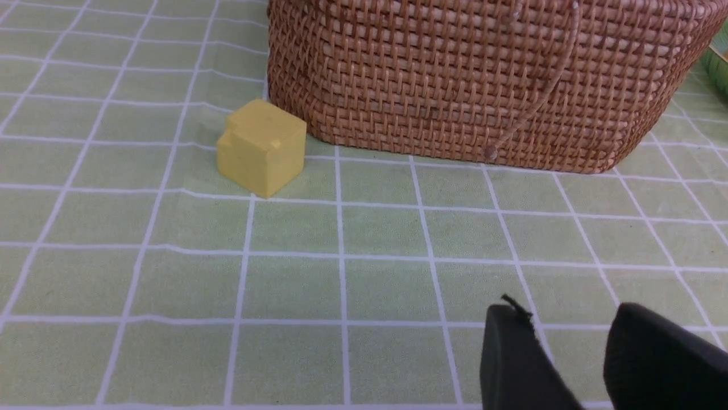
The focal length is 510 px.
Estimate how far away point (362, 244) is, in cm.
27.3
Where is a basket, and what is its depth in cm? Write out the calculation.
Pixel: (514, 83)
Edges: (268, 86), (677, 86)
Apparent span = 677 - 268 = 409 px
Physical span ≈ 25.4 cm
Depth = focal length * physical span / apparent span = 510 * 25.4 / 409 = 31.7 cm
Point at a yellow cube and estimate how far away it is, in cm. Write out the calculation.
Pixel: (261, 143)
Edges: (225, 129), (302, 169)
Apparent span = sqrt((302 - 225)^2 + (169 - 129)^2) = 87 px
Physical span ≈ 4.9 cm
Depth = focal length * physical span / apparent span = 510 * 4.9 / 87 = 28.7 cm
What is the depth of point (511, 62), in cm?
28.4
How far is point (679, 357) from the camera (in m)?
0.094
